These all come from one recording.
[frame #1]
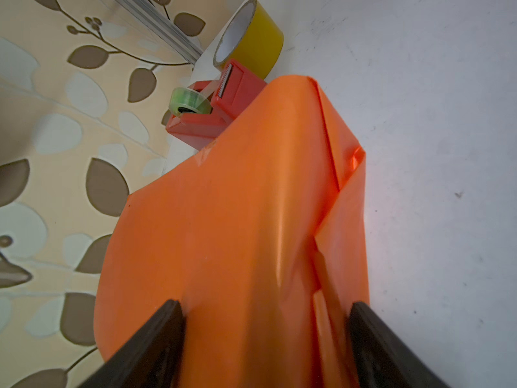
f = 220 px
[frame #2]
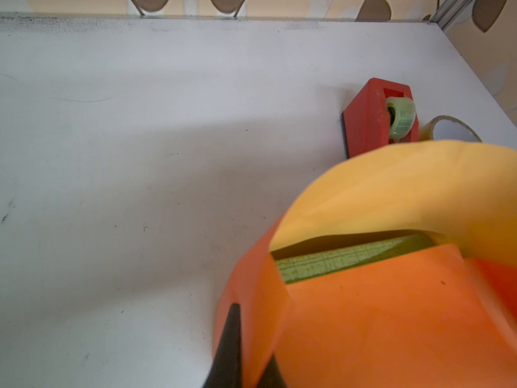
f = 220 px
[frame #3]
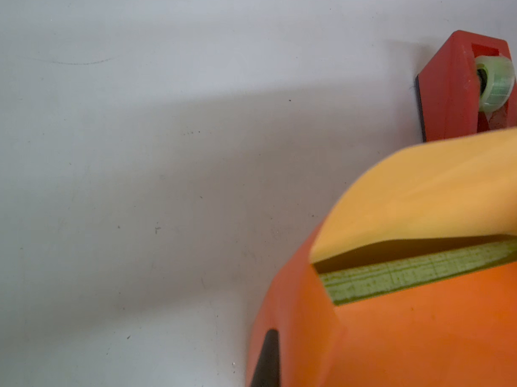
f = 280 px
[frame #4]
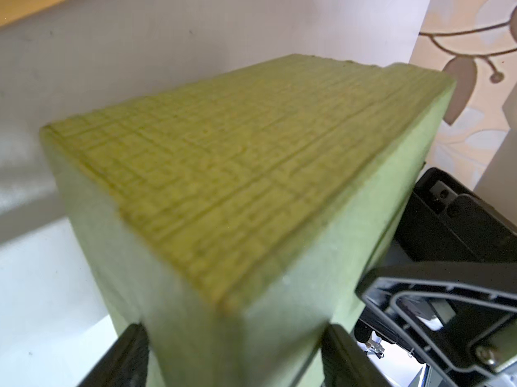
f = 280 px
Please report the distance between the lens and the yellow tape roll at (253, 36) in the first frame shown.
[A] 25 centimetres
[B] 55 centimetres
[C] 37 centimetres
[A] 25 centimetres
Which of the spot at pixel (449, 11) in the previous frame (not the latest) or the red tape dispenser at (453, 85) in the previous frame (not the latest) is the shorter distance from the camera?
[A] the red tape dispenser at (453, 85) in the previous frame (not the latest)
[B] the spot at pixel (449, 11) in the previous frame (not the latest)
[A] the red tape dispenser at (453, 85) in the previous frame (not the latest)
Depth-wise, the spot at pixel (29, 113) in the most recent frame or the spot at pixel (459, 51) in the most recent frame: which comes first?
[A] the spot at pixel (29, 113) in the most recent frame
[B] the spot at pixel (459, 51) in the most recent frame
[A] the spot at pixel (29, 113) in the most recent frame
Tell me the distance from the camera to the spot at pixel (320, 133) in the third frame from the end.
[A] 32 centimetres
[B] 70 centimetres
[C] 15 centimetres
[A] 32 centimetres
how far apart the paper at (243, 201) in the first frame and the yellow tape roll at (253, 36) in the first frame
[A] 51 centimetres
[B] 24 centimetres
[B] 24 centimetres
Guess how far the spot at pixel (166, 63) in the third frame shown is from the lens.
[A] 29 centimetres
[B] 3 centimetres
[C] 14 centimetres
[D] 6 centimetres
[A] 29 centimetres
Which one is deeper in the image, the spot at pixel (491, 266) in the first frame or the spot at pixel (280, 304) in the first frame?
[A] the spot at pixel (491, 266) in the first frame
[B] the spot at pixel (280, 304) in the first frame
[A] the spot at pixel (491, 266) in the first frame
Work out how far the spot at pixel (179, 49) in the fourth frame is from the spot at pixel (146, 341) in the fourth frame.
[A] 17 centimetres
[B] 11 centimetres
[B] 11 centimetres
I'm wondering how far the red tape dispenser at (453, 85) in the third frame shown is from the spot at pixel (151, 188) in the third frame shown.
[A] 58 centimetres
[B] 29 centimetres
[B] 29 centimetres
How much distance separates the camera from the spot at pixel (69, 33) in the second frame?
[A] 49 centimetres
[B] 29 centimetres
[B] 29 centimetres
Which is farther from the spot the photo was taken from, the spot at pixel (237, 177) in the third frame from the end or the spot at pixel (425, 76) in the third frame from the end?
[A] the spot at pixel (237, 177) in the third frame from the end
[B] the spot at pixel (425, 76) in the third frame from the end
[B] the spot at pixel (425, 76) in the third frame from the end
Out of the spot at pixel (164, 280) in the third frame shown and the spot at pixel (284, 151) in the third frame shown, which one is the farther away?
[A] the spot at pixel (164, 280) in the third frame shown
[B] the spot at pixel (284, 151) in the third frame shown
[B] the spot at pixel (284, 151) in the third frame shown
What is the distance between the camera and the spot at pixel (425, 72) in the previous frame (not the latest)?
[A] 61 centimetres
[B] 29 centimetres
[B] 29 centimetres
